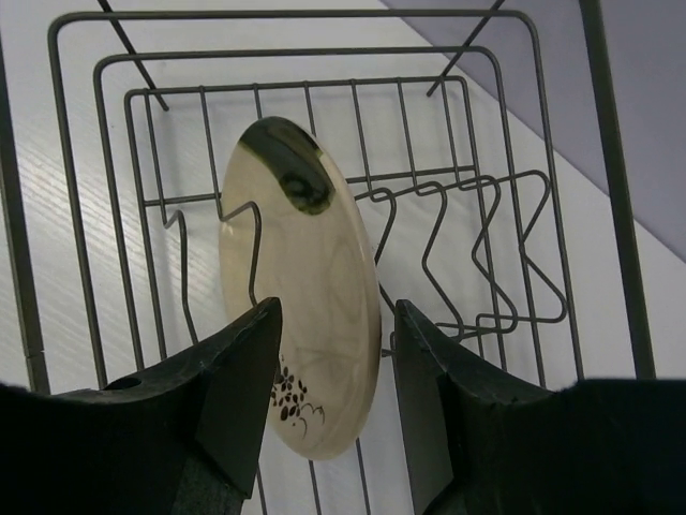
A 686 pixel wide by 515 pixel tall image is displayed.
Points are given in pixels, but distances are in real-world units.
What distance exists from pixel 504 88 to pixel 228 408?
0.29m

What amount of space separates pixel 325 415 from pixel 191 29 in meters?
0.23

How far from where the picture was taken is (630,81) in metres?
0.27

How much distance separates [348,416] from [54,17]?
0.27 m

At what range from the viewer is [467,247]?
29.5 cm

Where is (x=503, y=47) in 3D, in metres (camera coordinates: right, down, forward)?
(0.100, -0.138, 0.278)

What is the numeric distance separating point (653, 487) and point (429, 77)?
0.935 ft

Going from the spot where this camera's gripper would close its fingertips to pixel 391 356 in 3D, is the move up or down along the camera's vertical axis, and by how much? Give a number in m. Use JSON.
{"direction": "down", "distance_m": 0.048}

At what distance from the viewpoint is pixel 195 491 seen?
0.07 metres

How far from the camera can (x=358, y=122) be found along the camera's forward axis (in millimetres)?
273

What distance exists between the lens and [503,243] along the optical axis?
11.89 inches

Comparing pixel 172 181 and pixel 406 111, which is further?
pixel 406 111

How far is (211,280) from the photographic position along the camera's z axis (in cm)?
25.2

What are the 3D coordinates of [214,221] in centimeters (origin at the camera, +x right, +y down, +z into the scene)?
(-8.3, -2.0, 25.3)

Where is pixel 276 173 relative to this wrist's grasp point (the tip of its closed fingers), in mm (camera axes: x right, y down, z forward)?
(-27, -54, 30)

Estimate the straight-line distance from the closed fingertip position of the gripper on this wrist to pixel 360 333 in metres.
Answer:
0.01

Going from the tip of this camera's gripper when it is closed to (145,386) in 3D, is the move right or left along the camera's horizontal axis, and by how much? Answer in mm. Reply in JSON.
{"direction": "left", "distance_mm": 30}

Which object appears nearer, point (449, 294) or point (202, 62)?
point (202, 62)

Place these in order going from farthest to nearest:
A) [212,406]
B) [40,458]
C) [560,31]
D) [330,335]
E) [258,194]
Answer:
[560,31], [258,194], [330,335], [212,406], [40,458]

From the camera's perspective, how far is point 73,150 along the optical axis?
236 mm

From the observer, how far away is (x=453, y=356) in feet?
0.30

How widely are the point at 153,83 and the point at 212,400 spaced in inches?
8.71

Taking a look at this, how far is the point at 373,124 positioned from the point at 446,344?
209mm

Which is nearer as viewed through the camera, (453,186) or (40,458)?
(40,458)

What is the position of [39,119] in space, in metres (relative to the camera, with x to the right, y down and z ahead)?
(-0.175, -0.075, 0.232)

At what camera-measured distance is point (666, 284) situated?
0.34 metres

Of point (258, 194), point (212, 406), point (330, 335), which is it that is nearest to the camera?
point (212, 406)
